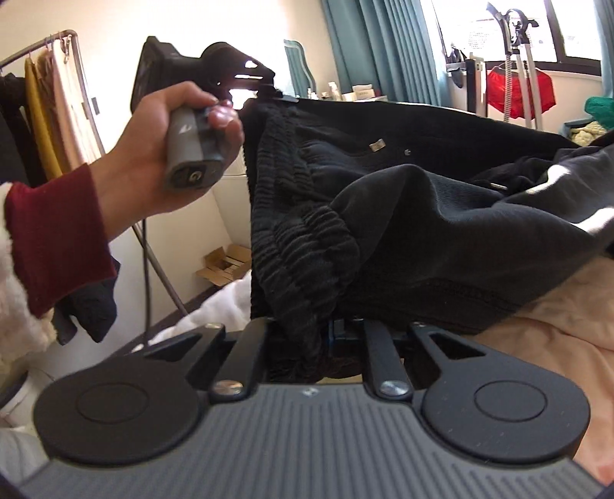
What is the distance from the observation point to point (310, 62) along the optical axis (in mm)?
1723

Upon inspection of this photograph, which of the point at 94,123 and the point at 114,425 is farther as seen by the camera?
the point at 94,123

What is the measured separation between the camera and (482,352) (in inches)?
2.60

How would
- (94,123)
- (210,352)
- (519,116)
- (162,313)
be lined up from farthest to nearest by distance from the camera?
1. (162,313)
2. (519,116)
3. (94,123)
4. (210,352)

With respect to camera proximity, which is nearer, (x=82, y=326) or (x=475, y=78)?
(x=82, y=326)

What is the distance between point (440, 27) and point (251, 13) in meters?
1.286

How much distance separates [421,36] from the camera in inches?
54.02

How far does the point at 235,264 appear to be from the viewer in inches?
55.92

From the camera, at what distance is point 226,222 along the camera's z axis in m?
1.510

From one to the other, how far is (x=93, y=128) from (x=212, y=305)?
38.64 inches

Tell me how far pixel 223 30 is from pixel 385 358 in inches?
70.13

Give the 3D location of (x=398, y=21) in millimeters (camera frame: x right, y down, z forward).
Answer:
(554, -1413, 1407)

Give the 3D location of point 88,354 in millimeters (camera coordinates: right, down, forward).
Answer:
(-1137, 586, 1023)

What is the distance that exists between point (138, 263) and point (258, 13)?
63.69 inches

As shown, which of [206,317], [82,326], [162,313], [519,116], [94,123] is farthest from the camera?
[162,313]

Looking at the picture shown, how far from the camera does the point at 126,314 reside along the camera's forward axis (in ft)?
3.885

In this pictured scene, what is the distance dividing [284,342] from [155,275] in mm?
1429

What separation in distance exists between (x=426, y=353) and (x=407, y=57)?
6.512ft

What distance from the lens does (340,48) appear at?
1804 millimetres

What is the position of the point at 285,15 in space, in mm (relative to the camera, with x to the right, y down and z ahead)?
(-190, -1503, 1496)

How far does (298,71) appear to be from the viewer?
1616 millimetres

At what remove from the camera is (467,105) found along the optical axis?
2.906 ft
